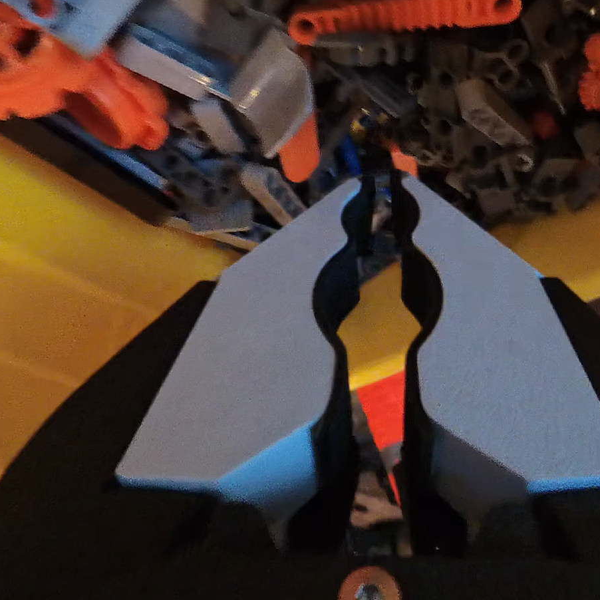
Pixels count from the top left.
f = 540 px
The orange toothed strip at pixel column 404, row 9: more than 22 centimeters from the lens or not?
No.

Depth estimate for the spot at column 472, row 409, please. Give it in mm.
Roughly 72 millimeters from the viewpoint.

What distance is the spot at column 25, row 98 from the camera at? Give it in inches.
The camera is 4.9 inches from the spot at column 25, row 98.

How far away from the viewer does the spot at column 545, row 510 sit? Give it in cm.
6.2 centimeters or so.

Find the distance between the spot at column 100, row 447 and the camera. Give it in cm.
7.7 centimeters, roughly.

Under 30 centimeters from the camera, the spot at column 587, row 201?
Yes.

